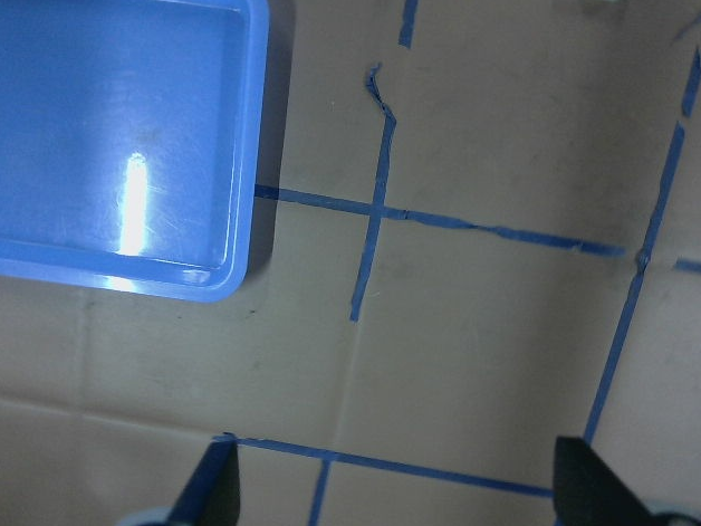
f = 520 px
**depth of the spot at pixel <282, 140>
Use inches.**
Roughly 17.2 in

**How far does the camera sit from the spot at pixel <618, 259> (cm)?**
Roughly 44.8 cm

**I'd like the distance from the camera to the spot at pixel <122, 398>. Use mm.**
Roughly 496 mm

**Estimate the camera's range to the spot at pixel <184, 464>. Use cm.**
Roughly 50.9 cm

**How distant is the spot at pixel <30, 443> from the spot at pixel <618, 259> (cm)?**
Roughly 58.2 cm

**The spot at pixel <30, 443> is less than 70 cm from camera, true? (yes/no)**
Yes

